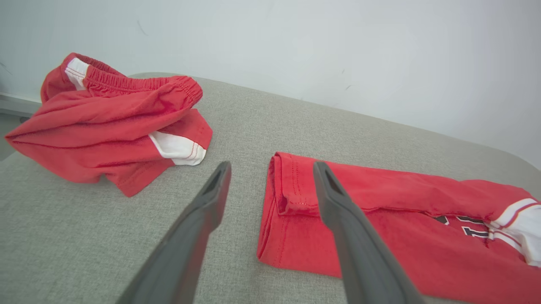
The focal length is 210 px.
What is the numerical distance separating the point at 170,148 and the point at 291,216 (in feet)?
0.438

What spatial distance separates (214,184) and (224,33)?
523 millimetres

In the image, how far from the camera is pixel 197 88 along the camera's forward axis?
0.206m

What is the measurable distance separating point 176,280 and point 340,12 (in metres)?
0.591

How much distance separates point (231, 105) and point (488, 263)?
0.367 metres

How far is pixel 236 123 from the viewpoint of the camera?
29.3 centimetres

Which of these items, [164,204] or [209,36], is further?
[209,36]

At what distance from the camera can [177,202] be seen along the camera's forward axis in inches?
7.35

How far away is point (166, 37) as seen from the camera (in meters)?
0.517

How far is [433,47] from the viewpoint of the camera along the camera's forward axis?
523mm

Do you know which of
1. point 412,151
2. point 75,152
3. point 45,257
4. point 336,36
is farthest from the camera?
point 336,36

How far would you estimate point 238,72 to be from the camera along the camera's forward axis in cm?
56.8

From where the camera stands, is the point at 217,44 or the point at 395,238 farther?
the point at 217,44

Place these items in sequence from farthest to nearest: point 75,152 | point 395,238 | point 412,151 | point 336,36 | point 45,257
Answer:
point 336,36
point 412,151
point 395,238
point 75,152
point 45,257

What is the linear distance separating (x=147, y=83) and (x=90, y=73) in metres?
0.060

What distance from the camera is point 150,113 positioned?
0.192 meters

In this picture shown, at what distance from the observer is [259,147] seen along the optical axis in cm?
26.2

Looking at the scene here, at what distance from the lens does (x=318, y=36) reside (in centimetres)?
51.5

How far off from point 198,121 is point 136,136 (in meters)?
0.075

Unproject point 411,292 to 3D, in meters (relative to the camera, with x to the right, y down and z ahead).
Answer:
(0.036, 0.037, 0.049)

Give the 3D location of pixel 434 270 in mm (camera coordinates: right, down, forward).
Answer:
(155, 116, 183)

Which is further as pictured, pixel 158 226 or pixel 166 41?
pixel 166 41

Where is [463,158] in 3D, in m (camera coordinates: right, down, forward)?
(0.372, 0.024, 0.379)
